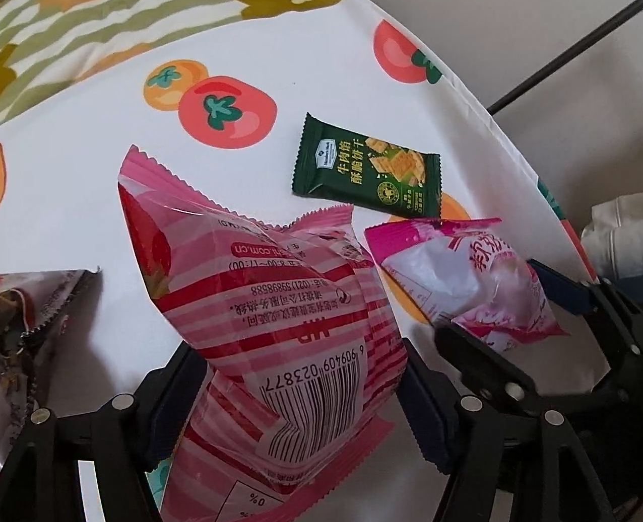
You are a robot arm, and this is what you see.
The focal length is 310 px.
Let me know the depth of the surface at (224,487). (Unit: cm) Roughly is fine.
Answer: 7 cm
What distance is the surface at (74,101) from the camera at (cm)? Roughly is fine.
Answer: 14 cm
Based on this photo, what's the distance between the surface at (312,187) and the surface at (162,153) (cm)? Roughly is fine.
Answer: 9 cm
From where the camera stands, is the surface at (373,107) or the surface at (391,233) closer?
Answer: the surface at (391,233)
